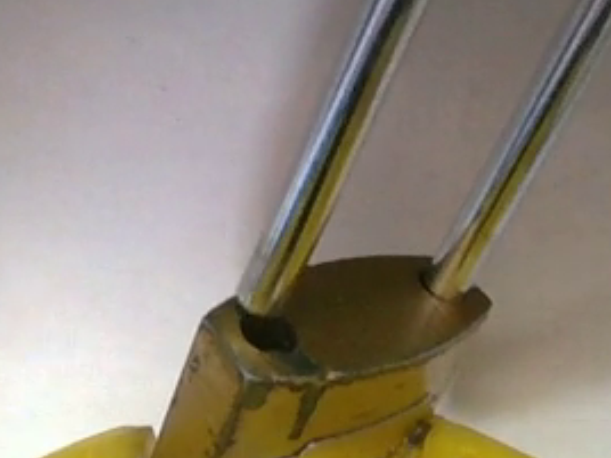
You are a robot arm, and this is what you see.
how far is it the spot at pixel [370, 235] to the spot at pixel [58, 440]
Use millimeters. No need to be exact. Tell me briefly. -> Somewhere around 44 mm.
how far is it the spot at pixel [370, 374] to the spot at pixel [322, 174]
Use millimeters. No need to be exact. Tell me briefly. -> Somewhere around 19 mm.
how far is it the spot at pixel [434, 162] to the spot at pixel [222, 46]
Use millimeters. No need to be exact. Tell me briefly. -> Somewhere around 29 mm.
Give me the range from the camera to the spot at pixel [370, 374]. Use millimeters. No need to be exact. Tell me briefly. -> Approximately 78 mm.
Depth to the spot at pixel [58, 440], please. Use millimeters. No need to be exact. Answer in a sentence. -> It's 107 mm away.
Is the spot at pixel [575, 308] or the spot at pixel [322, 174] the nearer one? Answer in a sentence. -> The spot at pixel [322, 174] sits closer.
